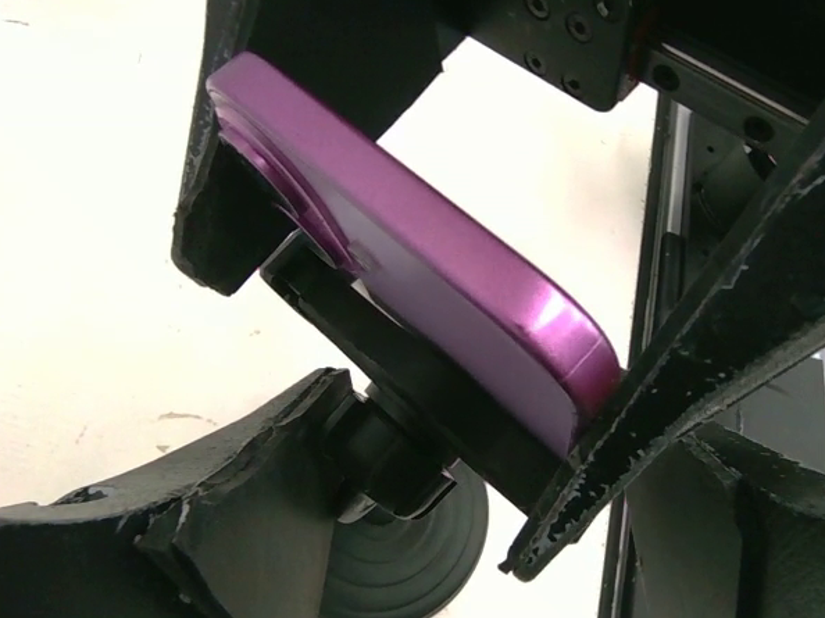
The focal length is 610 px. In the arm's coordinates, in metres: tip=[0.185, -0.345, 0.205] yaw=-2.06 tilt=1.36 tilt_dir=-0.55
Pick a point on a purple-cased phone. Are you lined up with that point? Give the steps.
Purple-cased phone: pixel (439, 270)
Where the gripper would land, going straight down: (383, 506)
Gap right in the picture ≈ -0.027 m, ignoring height (the point only appears right of the landing spot because of the viewpoint)
Gap up in the picture ≈ -0.015 m, ignoring height (the point only appears above the landing spot because of the viewpoint)
Picture right, in the arm's axes = (cos(yaw), sin(yaw)) = (cos(-2.06), sin(-2.06)) = (-0.470, -0.883)
Picture up, in the arm's axes = (-sin(yaw), cos(yaw)) = (0.883, -0.470)
Move = gap right × picture right + gap up × picture up = -0.027 × (-0.470, -0.883) + (-0.015) × (0.883, -0.470) = (-0.001, 0.031) m
New position = tip + move = (0.185, -0.345) + (-0.001, 0.031) = (0.184, -0.314) m
Distance to move = √((-0.001)² + 0.031²) = 0.031 m
Lined up (within 0.02 m)? 0.031 ≥ 0.02, so no
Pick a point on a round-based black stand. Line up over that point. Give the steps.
Round-based black stand: pixel (402, 564)
Where the gripper would land, going straight down: (383, 506)
Gap right in the picture ≈ 0.010 m
Gap up in the picture ≈ -0.027 m
Picture right, in the arm's axes = (cos(yaw), sin(yaw)) = (cos(-2.06), sin(-2.06)) = (-0.470, -0.883)
Picture up, in the arm's axes = (-sin(yaw), cos(yaw)) = (0.883, -0.470)
Move = gap right × picture right + gap up × picture up = 0.010 × (-0.470, -0.883) + (-0.027) × (0.883, -0.470) = (-0.029, 0.004) m
New position = tip + move = (0.185, -0.345) + (-0.029, 0.004) = (0.156, -0.341) m
Distance to move = √((-0.029)² + 0.004²) = 0.029 m
Already lined up (within 0.02 m)? 0.029 ≥ 0.02, so no
